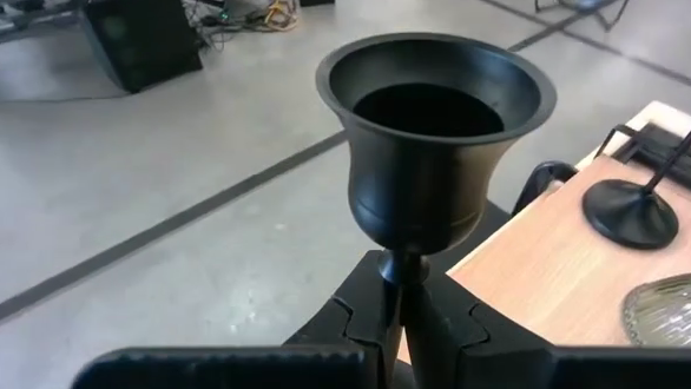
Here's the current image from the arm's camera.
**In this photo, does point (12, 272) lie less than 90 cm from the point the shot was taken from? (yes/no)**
no

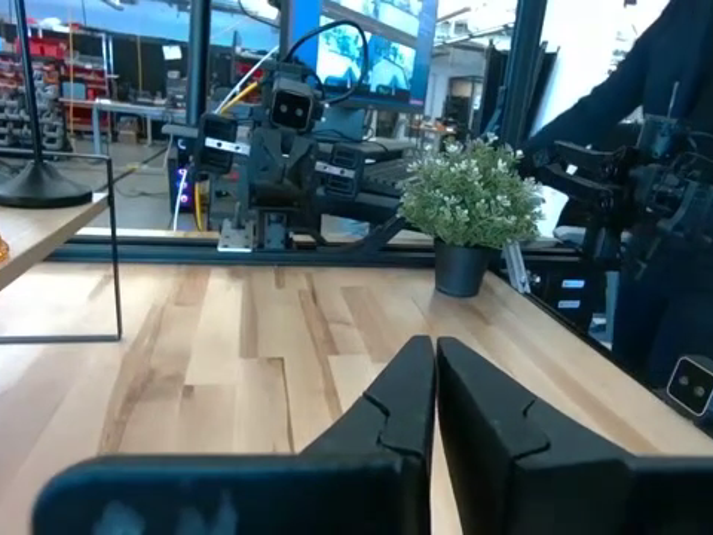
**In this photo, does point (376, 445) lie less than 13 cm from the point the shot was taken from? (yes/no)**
yes

